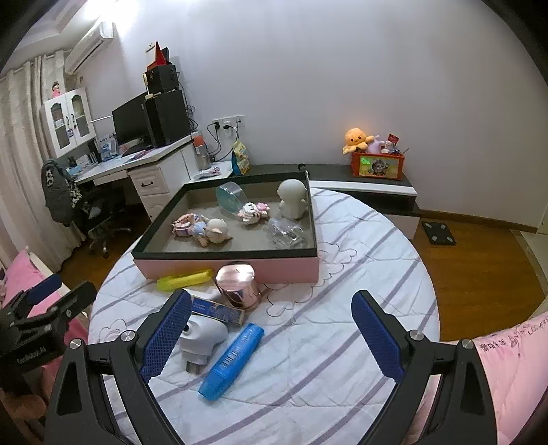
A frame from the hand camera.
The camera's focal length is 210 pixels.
- camera-to-rose metal cup distance: 22.8 cm
- further back: the table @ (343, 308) or the blue marker @ (233, 361): the table
- camera range to the blue-gold box @ (219, 312): 23.0 cm
- closer: the yellow marker @ (185, 280) or the white plug: the white plug
- grip width for the rose metal cup: 4.1 cm
- the blue marker @ (233, 361) distance from the blue-gold box @ (219, 312): 6.3 cm
- range to the pink box @ (281, 270): 26.1 cm
